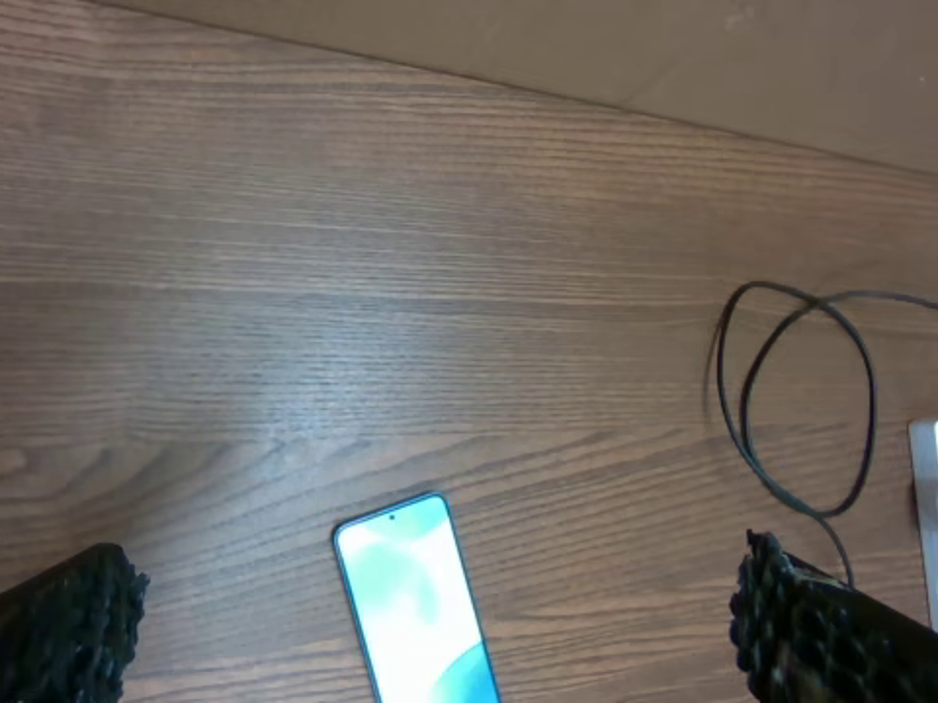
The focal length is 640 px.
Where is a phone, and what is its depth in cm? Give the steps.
Position in the image: (395, 545)
Endpoints: (358, 626), (469, 596)
Apparent span = √((469 − 358)² + (626 − 596)²) = 115 px
True span ≈ 7.2 cm
Depth = focal length × true span ÷ apparent span = 640 × 7.2 ÷ 115 = 40.1 cm
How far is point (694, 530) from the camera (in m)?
0.50
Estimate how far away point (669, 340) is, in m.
0.51
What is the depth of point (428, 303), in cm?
42.7
